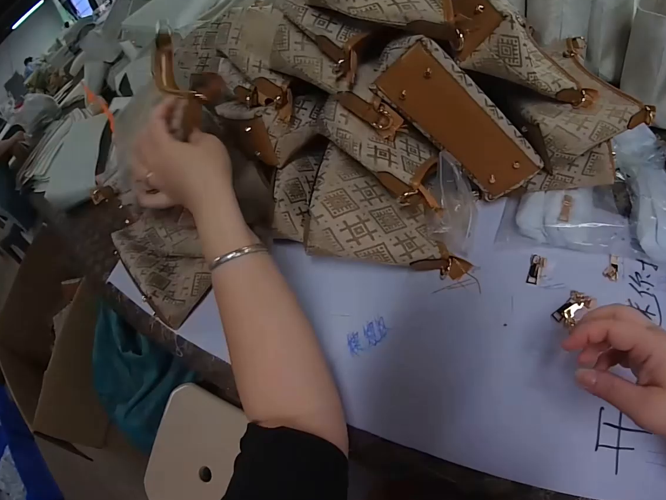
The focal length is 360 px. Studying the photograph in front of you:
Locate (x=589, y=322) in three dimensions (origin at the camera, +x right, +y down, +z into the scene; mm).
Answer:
(181, 53, 208)

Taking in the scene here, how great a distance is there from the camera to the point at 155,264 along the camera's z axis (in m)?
0.46

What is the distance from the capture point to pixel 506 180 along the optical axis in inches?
14.04

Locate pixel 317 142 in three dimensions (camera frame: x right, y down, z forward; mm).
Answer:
(-23, -135, 446)

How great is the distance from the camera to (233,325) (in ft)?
0.97

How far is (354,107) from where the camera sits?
34.1cm

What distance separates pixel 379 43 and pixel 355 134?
0.10 meters

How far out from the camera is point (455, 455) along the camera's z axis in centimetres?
28.5

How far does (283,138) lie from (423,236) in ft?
0.63

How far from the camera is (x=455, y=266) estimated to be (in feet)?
1.25

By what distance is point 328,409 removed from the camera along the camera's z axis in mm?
296

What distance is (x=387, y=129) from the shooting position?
352mm

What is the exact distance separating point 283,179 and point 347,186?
0.290 ft

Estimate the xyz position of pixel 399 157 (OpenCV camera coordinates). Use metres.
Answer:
(0.064, -0.093, 0.351)

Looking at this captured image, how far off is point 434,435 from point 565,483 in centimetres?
14.1

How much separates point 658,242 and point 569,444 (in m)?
0.25

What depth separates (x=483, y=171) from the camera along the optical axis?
1.159 ft

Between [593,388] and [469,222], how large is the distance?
0.766ft
